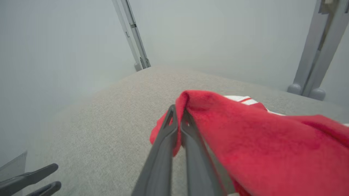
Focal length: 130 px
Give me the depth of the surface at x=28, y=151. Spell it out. thirty centimetres
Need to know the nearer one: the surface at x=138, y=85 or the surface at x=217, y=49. the surface at x=138, y=85
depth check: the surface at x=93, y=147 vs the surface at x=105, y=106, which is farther the surface at x=105, y=106
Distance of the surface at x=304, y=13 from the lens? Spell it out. thirty-six centimetres
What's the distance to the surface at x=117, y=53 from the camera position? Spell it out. ninety centimetres
